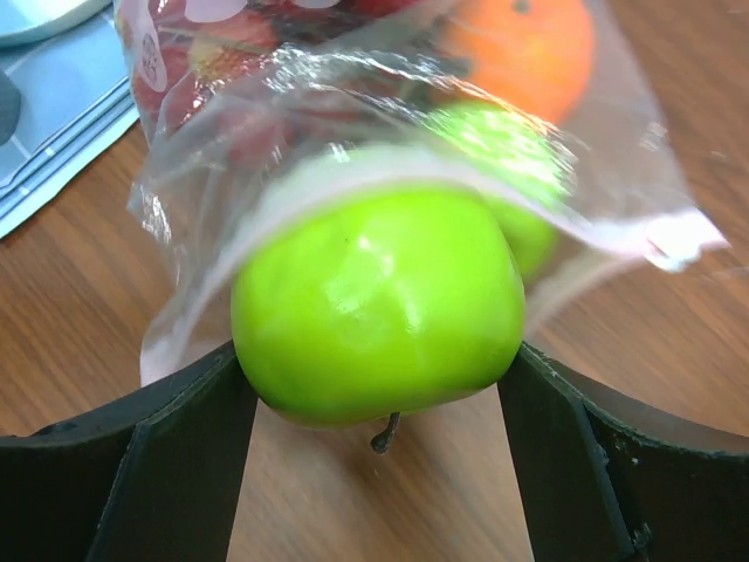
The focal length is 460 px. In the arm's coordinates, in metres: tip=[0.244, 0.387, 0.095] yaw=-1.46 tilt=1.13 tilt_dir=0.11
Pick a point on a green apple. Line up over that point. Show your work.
Green apple: at (375, 305)
Spot straight below the gripper: (379, 343)
Gap right in the image ≈ -0.001 m
Gap up in the image ≈ 0.002 m
Image right, in the arm's axes = (cos(yaw), sin(yaw)) = (cos(-1.46), sin(-1.46)) = (0.111, -0.994)
Image up, in the arm's axes = (-sin(yaw), cos(yaw)) = (0.994, 0.111)
Move = gap right × image right + gap up × image up = -0.001 × (0.111, -0.994) + 0.002 × (0.994, 0.111) = (0.002, 0.001) m
Target = tip + move = (0.244, 0.387) + (0.002, 0.001) = (0.246, 0.388) m
Length of the move = √(0.002² + 0.001²) = 0.002 m
Lined up to begin with (within 0.02 m)? 0.002 < 0.02, so yes
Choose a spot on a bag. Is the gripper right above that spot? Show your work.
Bag: at (222, 164)
Spot straight below the gripper: (379, 343)
Gap right in the image ≈ -0.050 m
Gap up in the image ≈ 0.055 m
Image right, in the arm's axes = (cos(yaw), sin(yaw)) = (cos(-1.46), sin(-1.46)) = (0.111, -0.994)
Image up, in the arm's axes = (-sin(yaw), cos(yaw)) = (0.994, 0.111)
Move = gap right × image right + gap up × image up = -0.050 × (0.111, -0.994) + 0.055 × (0.994, 0.111) = (0.049, 0.056) m
Target = tip + move = (0.244, 0.387) + (0.049, 0.056) = (0.293, 0.443) m
Length of the move = √(0.049² + 0.056²) = 0.074 m
Lined up (within 0.02 m)? 0.074 ≥ 0.02, so no
